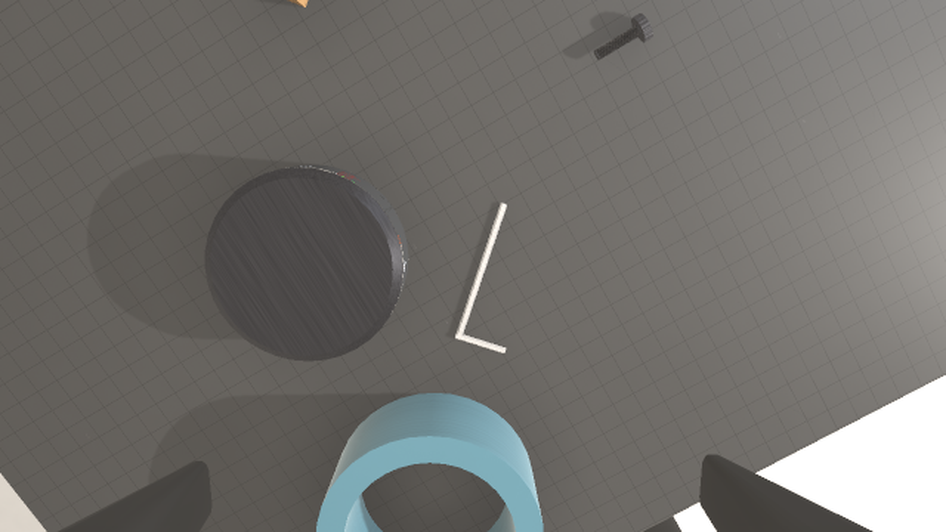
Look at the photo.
**Question:** What's the lateral misalignment of the can near (x=306, y=262) relative to the jaws?
**Answer:** From here, 6.3 cm left.

**Question:** Is the gripper lined up with the roll of tape near (x=438, y=441) to within 3 cm? Return a boolean.
**Answer:** False

**Question:** How much space is there between your fingertips and the surface at (x=420, y=531)?
**Answer:** About 23.1 cm from the surface at (x=420, y=531).

**Question:** remaining end effector advance to the roll of tape near (x=438, y=441)?
**Answer:** About 13.8 cm along the axis.

